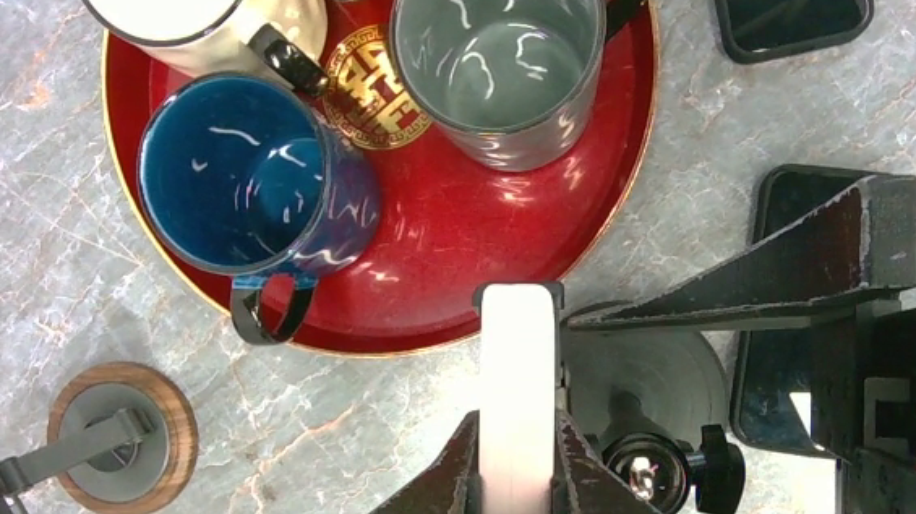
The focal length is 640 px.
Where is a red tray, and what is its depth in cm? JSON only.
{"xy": [462, 227], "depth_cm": 35.3}
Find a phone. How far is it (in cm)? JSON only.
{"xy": [783, 2], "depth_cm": 32.7}
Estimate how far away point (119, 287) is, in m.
0.377
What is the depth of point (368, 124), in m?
0.356
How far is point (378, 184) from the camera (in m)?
0.348
